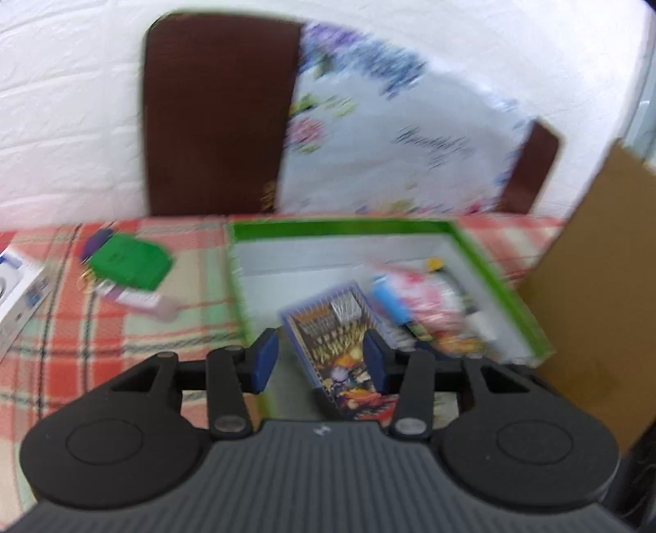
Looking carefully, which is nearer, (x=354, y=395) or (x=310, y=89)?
(x=354, y=395)

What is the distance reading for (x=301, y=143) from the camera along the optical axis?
13.40 inches

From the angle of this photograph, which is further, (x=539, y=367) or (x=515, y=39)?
(x=515, y=39)

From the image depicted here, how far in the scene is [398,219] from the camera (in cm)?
32.3

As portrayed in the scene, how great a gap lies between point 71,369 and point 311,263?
25.5cm

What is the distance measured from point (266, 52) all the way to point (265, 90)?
43mm

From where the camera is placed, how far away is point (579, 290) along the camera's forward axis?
229 mm

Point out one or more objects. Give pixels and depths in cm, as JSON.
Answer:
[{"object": "red-and-green checked worktop", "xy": [102, 328], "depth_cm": 21.7}, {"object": "pink-and-white wrapped packet", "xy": [426, 299], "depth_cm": 27.9}, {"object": "small blue cylinder", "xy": [389, 303], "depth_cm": 26.1}, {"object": "pale pink tube", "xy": [151, 303], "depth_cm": 24.4}, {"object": "shallow green-rimmed white cardboard box", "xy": [490, 284], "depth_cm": 31.1}, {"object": "flat green plastic case", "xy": [127, 258], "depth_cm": 25.6}]

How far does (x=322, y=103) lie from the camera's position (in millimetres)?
312

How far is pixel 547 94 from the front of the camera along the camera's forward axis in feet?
1.41

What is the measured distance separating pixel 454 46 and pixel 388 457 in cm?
47.4

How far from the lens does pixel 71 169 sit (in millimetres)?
262

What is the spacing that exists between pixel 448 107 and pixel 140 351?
0.47 m

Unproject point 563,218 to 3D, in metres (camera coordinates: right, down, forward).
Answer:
(0.824, -0.160, 0.794)

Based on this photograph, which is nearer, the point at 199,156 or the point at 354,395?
the point at 354,395

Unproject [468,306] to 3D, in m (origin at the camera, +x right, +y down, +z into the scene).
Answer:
(0.174, 0.047, 0.330)

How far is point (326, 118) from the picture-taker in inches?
12.89

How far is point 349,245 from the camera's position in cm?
31.9
